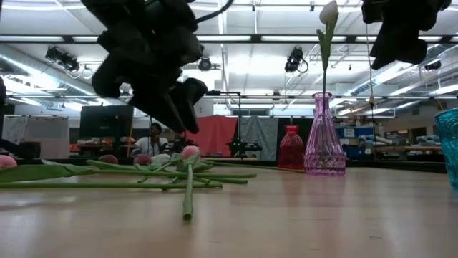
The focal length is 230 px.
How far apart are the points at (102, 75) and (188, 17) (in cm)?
17.1
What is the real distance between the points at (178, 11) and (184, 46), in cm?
8.8
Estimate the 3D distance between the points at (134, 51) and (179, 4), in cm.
10.0
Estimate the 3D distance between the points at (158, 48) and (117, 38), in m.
0.09
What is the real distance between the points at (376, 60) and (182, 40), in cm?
31.9
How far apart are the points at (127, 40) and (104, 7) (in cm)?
6.9
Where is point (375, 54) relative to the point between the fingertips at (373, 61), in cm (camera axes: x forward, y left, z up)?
-1.6, 0.8, 0.6
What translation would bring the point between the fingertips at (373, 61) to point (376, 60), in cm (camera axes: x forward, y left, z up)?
1.4, -1.3, 0.5
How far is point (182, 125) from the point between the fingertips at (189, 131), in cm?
2.0
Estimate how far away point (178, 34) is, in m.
0.31
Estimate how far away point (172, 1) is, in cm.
35.0
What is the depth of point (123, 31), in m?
0.35
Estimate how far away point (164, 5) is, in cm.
35.0
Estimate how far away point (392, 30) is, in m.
0.35
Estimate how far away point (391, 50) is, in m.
0.39
